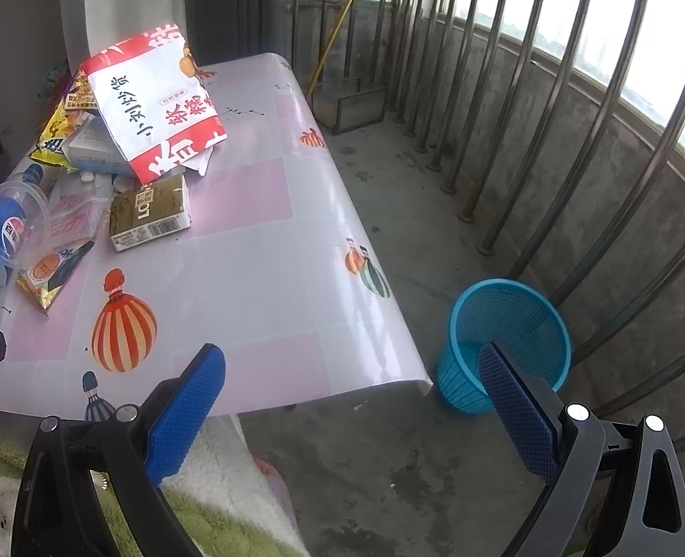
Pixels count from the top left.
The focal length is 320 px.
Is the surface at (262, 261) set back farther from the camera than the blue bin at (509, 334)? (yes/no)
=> no
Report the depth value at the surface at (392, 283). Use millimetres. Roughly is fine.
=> roughly 793 mm
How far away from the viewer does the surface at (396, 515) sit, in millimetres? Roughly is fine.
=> roughly 455 mm
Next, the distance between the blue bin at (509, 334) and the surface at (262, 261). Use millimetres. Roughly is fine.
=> roughly 584 mm
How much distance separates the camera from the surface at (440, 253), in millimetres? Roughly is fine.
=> roughly 866 mm
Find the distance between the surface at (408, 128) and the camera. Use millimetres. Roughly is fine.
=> roughly 1280 mm
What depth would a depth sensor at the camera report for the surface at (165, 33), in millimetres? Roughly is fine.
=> roughly 219 mm
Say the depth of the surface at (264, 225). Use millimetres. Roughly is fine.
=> roughly 241 mm
